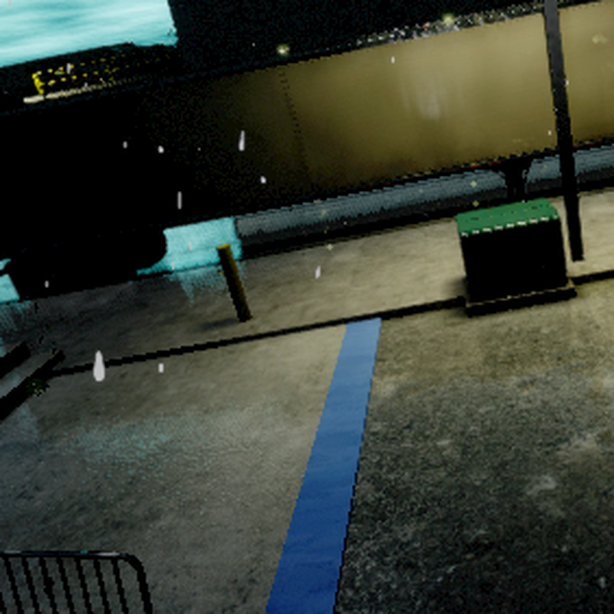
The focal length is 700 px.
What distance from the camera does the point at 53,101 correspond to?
594 inches

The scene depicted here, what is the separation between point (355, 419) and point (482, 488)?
1983mm

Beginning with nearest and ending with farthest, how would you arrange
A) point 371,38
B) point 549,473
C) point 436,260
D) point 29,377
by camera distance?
point 549,473 → point 29,377 → point 436,260 → point 371,38

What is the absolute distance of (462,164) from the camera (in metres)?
14.0

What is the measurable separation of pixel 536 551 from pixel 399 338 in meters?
4.81

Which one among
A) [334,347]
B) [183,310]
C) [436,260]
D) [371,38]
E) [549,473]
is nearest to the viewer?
[549,473]

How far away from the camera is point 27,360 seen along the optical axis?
11552mm

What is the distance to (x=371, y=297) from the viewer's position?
10.8 metres

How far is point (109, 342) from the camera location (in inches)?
468

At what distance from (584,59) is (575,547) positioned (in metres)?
11.2

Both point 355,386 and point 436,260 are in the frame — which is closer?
point 355,386

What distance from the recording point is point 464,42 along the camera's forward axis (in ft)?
43.7

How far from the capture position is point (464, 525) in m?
5.18

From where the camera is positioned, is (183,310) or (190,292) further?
(190,292)

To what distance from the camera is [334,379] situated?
27.6 ft

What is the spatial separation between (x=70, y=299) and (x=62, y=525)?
9.41 m

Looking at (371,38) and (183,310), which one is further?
(371,38)

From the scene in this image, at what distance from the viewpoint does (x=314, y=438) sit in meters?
7.13

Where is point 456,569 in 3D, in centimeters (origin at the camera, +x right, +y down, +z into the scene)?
(107, 187, 475)

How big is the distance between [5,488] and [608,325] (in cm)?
694

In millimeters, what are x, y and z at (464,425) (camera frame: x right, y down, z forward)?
(1566, 1169, 6621)

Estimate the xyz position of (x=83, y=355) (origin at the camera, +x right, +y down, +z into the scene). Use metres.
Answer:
(-3.30, 0.79, 11.55)

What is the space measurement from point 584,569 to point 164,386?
649 centimetres
